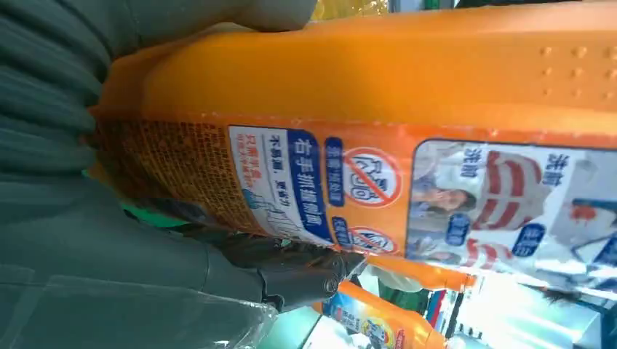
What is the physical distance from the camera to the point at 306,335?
74.9cm

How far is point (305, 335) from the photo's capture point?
749 millimetres

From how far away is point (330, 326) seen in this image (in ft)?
2.926

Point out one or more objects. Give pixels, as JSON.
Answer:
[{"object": "bottle", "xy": [407, 109]}]

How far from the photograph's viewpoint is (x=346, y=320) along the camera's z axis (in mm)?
639
